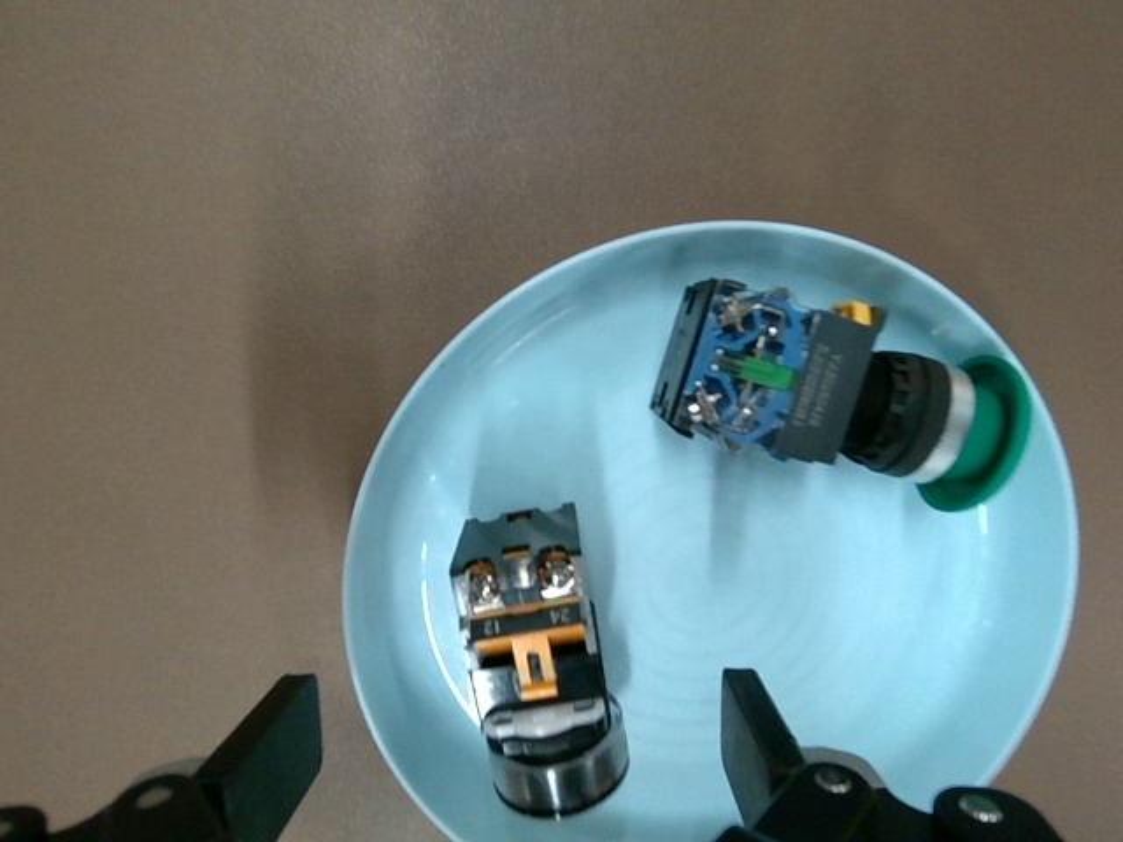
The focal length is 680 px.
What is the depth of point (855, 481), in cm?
18.2
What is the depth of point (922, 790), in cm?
19.2
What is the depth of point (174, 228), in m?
0.163
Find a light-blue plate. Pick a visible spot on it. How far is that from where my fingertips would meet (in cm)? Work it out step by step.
Where the fingertips would meet: at (524, 685), depth ≈ 16.4 cm
Light-blue plate: at (902, 627), depth ≈ 19.3 cm
Ahead = object depth - fingertip depth = 19.3 - 16.4 = 2.9 cm
Right of the fingertips ≈ 10.6 cm
Down from the fingertips ≈ -0.5 cm
Straight-line distance = √(ahead² + right² + down²) = √(2.9² + 10.6² + (-0.5)²) = 11.0 cm
